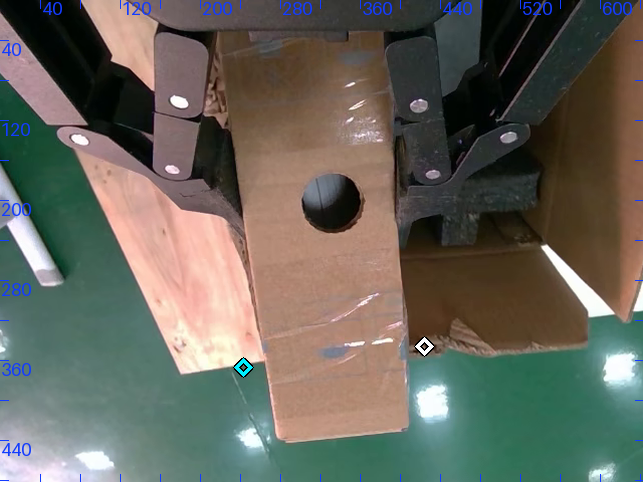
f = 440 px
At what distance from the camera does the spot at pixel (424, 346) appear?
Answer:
roughly 0.37 meters
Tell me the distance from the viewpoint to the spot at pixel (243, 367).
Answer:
roughly 1.59 meters
